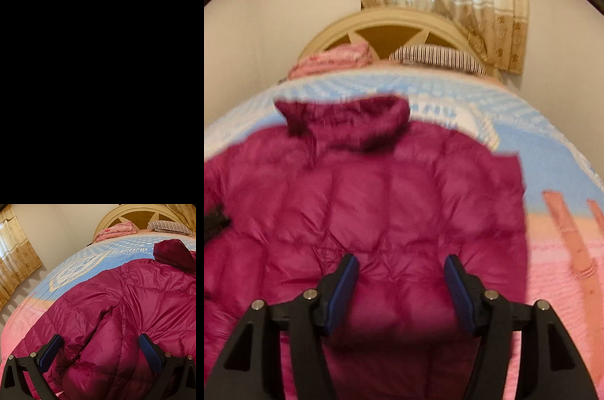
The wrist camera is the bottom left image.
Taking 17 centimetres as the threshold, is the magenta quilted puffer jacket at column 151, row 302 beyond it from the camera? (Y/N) N
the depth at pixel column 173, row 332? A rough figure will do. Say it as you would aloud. eight centimetres
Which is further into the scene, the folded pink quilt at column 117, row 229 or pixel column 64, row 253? pixel column 64, row 253
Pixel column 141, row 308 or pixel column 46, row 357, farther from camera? pixel column 141, row 308
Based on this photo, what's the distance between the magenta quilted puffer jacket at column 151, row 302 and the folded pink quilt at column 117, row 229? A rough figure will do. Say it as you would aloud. one hundred seventeen centimetres
